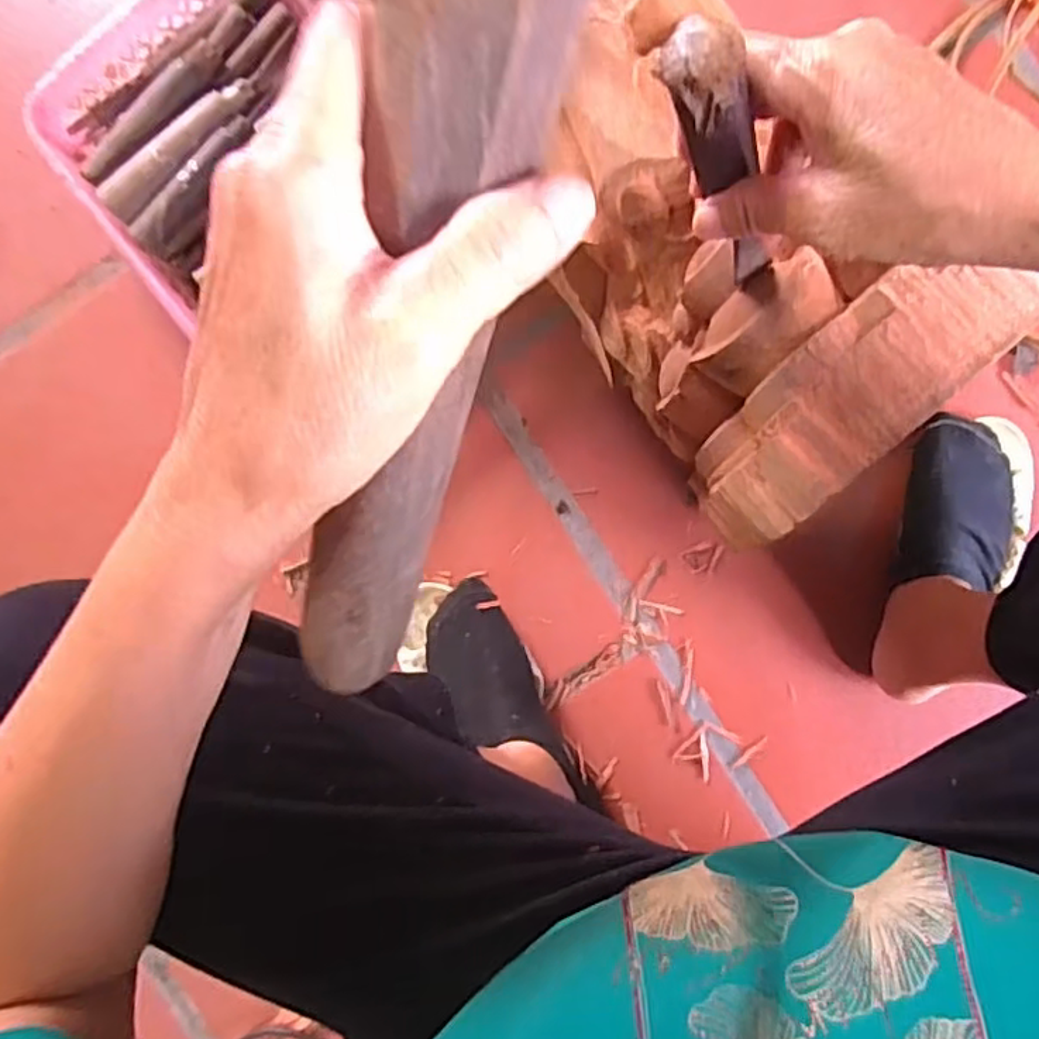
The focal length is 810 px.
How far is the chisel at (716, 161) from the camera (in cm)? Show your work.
Edges: (696, 15), (737, 284)
Actual size ≈ 11.0 cm
Apparent size = sqrt((737 - 696)^2 + (284 - 15)^2) = 272 px
Depth = focal length * actual size / apparent size = 810 * 11.0 / 272 = 32.8 cm
